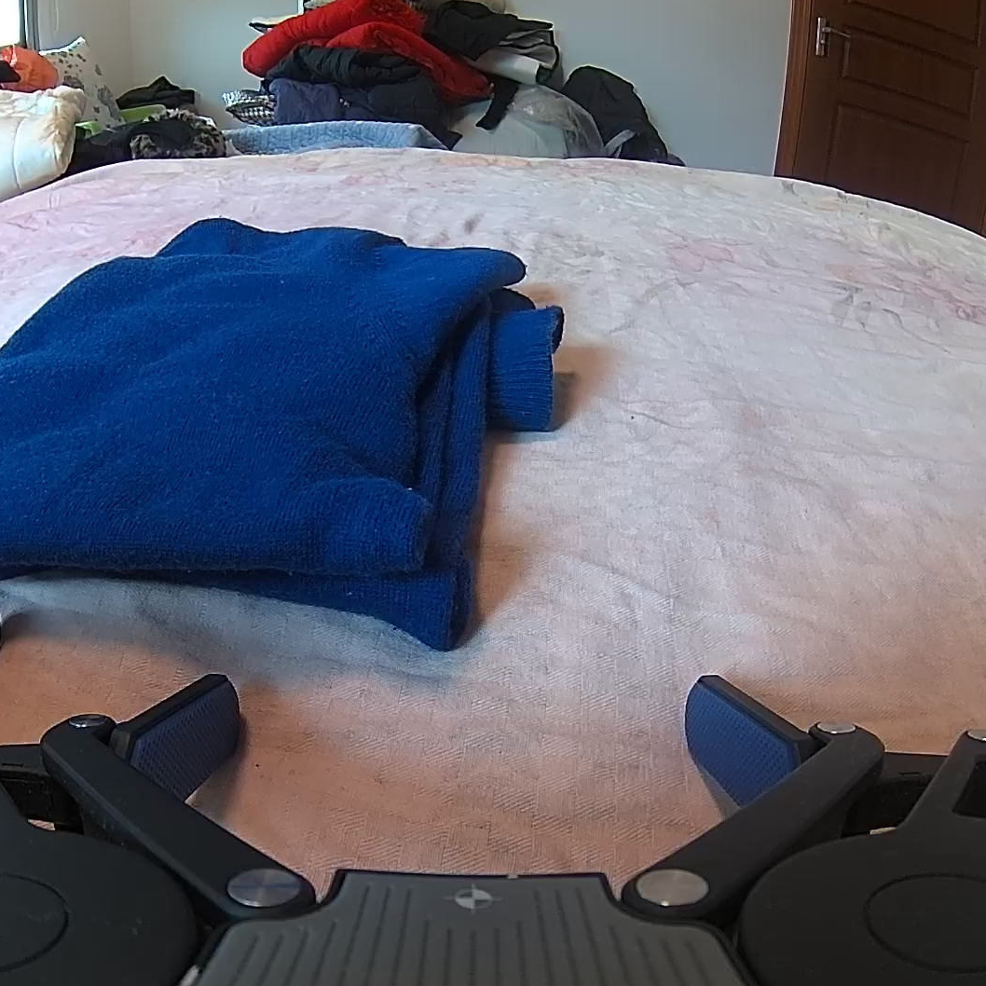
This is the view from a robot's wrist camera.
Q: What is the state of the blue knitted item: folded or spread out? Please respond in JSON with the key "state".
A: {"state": "folded"}
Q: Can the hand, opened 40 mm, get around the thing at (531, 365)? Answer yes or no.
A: Yes
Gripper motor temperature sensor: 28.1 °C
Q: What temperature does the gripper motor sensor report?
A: 28.1 °C
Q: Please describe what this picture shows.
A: A folded blue knitted garment lies on a bed with a pale pink floral cover, in front of a black gripper, with piles of clothing and bedding and a brown door in the background.
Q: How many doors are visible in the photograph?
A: One door
